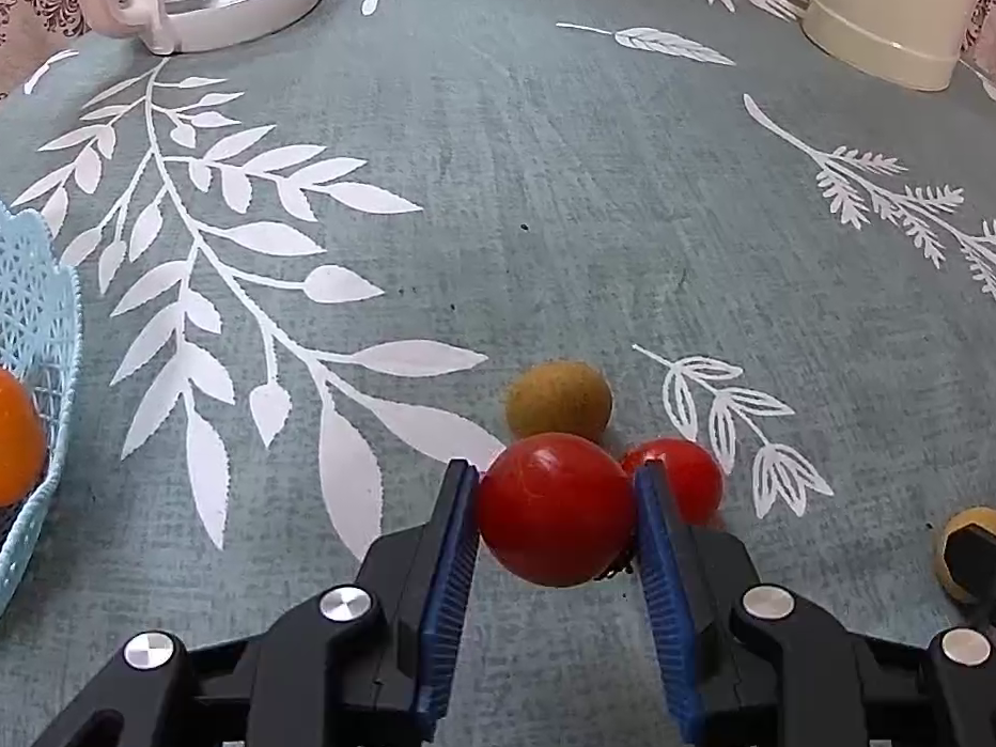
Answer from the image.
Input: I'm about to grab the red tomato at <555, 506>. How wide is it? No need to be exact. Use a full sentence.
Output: The true width of the red tomato at <555, 506> is 28 mm.
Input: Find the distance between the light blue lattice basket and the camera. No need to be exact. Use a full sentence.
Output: The camera sees the light blue lattice basket at a depth of 172 mm.
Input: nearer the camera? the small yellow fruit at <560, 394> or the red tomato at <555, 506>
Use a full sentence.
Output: The small yellow fruit at <560, 394> and the red tomato at <555, 506> differ in depth, and the closer of them is the red tomato.
